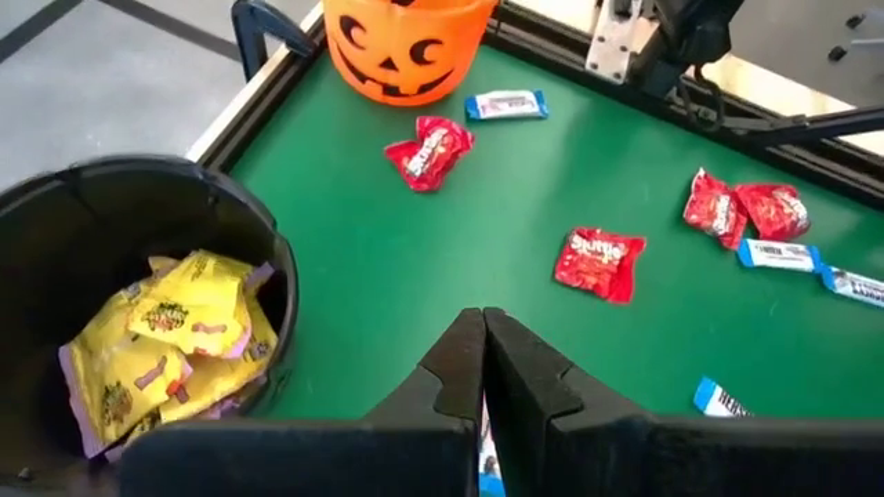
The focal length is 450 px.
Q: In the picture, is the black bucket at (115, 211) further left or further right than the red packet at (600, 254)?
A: left
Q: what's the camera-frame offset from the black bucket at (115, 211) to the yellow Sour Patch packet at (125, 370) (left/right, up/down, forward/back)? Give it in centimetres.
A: right by 1.3, down by 9.7, back by 1.0
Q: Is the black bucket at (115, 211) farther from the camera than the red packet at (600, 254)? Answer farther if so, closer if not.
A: closer
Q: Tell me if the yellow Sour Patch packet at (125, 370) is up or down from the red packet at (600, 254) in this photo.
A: down
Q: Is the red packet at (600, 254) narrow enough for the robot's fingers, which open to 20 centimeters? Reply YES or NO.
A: YES.
